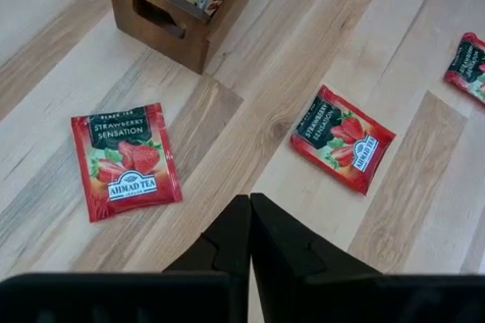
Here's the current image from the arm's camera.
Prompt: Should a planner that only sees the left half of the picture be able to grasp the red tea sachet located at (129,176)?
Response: Yes.

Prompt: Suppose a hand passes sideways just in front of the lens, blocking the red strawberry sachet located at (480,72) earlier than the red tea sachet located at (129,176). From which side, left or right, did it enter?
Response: Right.

